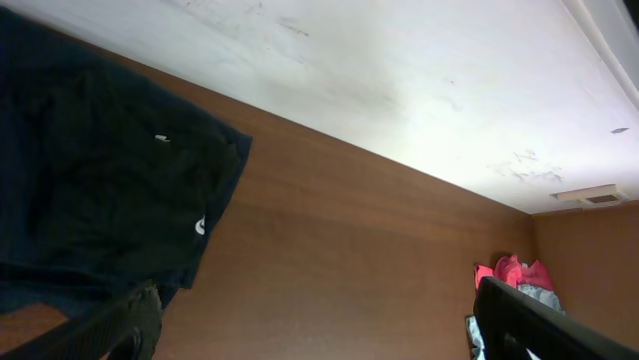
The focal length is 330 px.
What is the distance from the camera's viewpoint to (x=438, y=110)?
0.485 m

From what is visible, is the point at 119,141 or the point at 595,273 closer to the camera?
the point at 119,141

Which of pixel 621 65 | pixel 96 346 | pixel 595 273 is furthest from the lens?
pixel 595 273

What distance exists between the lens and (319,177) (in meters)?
0.542

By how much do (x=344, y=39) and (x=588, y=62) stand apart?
0.282m

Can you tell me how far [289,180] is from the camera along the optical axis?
503mm

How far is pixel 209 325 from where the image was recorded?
0.382 m

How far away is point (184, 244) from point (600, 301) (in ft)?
3.646

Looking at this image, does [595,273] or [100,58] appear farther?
[595,273]

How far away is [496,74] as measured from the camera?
1.304 feet

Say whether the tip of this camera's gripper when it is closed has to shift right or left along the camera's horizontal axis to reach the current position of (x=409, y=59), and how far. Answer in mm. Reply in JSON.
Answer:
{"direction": "right", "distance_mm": 106}

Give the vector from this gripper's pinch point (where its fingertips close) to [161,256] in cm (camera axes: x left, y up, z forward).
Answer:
(16.3, -4.4, 23.6)

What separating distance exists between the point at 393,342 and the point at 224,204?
15.21 inches

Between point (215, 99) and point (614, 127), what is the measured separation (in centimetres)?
61.4

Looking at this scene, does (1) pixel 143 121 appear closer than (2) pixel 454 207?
Yes

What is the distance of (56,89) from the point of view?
0.297 metres

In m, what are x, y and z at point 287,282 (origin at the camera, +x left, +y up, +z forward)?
(0.048, -0.144, 0.459)

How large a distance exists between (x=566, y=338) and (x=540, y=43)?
385mm

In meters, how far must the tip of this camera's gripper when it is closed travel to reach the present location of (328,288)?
0.428

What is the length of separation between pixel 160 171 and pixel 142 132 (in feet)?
0.145

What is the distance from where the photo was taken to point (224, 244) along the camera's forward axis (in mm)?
417

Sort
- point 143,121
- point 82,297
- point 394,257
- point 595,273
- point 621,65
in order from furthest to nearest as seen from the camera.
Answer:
point 595,273 → point 394,257 → point 621,65 → point 143,121 → point 82,297

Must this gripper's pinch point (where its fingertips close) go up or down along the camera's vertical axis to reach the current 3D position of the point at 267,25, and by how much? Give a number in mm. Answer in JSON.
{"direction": "up", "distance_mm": 198}

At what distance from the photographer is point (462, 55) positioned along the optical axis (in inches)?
14.56

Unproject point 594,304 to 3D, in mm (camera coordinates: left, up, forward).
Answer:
(-772, -348, 905)

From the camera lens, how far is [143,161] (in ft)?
1.073

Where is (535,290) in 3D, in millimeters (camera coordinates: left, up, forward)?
(-589, -300, 881)
